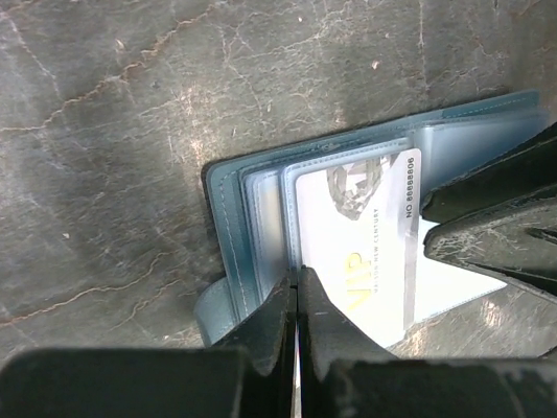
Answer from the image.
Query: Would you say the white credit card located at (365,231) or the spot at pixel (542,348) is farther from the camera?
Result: The spot at pixel (542,348)
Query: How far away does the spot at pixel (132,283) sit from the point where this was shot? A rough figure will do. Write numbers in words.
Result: Thirteen centimetres
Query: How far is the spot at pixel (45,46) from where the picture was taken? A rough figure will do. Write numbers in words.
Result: Eleven centimetres
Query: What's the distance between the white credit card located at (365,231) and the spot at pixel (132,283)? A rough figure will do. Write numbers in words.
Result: Nine centimetres
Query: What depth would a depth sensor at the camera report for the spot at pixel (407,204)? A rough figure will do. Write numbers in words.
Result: Sixteen centimetres
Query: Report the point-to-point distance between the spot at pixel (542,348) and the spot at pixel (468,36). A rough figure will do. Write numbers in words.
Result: Twenty-five centimetres
